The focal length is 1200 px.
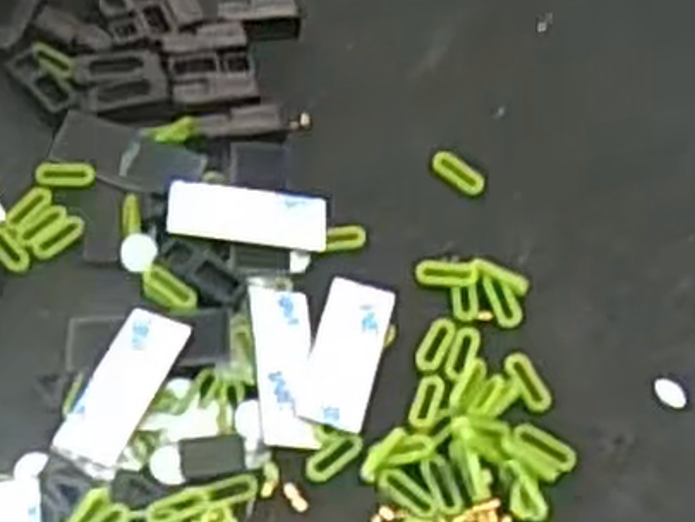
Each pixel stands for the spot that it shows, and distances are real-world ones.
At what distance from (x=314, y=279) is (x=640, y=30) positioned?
172 mm

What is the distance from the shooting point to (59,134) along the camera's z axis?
396 millimetres

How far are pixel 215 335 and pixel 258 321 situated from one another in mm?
14

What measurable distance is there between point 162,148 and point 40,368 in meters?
0.088

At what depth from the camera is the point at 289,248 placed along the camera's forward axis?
15.13 inches

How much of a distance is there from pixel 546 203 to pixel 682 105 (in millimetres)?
71

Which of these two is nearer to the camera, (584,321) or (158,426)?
(158,426)

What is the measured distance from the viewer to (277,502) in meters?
0.343

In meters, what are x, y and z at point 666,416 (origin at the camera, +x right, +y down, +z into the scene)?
(0.095, 0.047, 0.377)

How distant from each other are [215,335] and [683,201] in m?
0.168

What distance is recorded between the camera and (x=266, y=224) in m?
0.386

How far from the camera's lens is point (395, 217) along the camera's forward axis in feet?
1.313

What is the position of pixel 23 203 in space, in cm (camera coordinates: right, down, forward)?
(-10.6, -1.9, 38.2)

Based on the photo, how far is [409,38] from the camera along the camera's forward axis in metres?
0.445

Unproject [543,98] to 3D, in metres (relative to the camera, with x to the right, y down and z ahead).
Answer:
(0.068, -0.058, 0.439)

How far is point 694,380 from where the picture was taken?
1.267 ft

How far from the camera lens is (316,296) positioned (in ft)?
1.238

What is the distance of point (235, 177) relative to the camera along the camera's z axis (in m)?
0.394
